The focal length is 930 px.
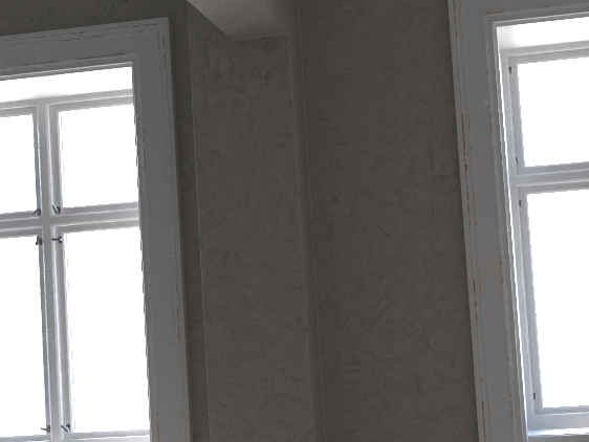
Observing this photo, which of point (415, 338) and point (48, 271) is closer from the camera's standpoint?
point (415, 338)

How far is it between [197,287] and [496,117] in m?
1.59

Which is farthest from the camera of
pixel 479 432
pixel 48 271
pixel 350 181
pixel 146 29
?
pixel 48 271

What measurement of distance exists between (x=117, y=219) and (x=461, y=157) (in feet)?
6.13

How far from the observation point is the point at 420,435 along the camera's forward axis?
4.07 meters

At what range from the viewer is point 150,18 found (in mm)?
4606

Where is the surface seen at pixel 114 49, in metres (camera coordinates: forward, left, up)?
(4.60, 0.84, 0.81)

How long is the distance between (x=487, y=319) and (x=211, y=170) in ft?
4.60

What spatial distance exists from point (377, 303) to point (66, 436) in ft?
6.14

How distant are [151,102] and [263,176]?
737 mm

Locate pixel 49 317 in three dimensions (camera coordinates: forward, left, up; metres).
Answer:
(4.99, 1.26, -0.51)

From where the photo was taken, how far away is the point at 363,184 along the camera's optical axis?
4255mm

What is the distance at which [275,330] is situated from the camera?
4.09m

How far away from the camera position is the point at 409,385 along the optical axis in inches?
162

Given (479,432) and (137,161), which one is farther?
(137,161)

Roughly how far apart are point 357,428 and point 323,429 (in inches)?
6.2

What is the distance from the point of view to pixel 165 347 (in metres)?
4.39

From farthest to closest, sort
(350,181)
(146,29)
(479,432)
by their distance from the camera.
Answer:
(146,29) > (350,181) > (479,432)

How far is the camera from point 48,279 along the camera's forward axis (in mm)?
5013

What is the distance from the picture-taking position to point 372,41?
4312 mm

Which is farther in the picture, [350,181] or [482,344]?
[350,181]

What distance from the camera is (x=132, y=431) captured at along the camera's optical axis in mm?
4845

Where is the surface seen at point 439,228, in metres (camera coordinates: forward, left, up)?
(4.14, -0.65, -0.03)
